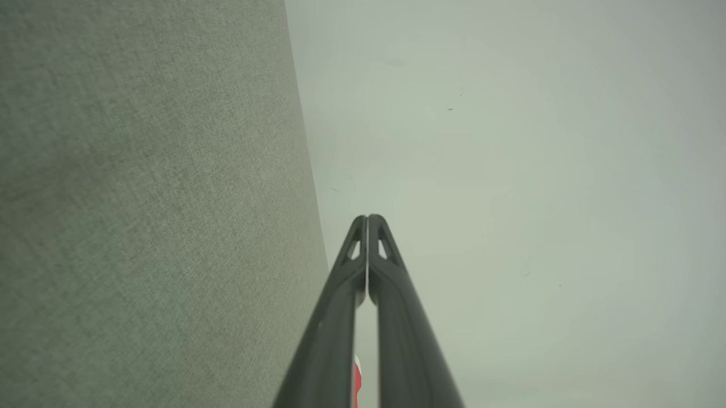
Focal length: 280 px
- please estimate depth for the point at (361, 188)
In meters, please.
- 0.634 meters
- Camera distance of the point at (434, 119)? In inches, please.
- 21.7 inches
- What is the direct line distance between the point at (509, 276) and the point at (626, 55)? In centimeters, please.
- 50.4 centimeters
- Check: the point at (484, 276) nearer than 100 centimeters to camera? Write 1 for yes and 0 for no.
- 1
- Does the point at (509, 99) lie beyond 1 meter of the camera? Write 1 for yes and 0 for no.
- 0
